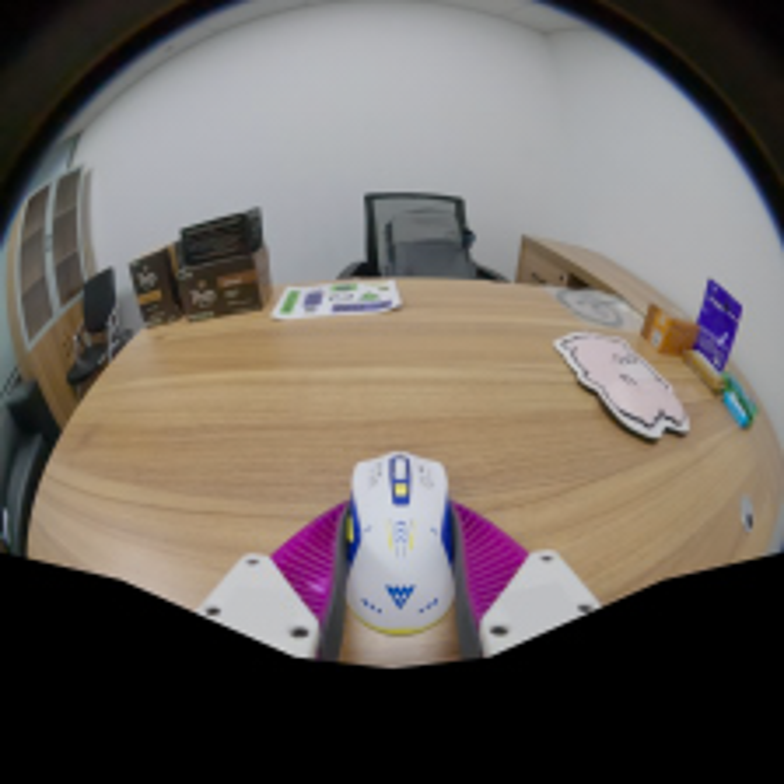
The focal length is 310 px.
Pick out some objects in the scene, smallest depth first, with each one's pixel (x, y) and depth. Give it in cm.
1. pink cartoon mouse pad: [610, 369]; 33.3 cm
2. dark brown box: [152, 278]; 38.8 cm
3. dark brown box: [232, 285]; 41.9 cm
4. white sticker sheet: [348, 295]; 49.4 cm
5. black mesh office chair: [407, 232]; 103.1 cm
6. wooden cabinet: [537, 264]; 110.7 cm

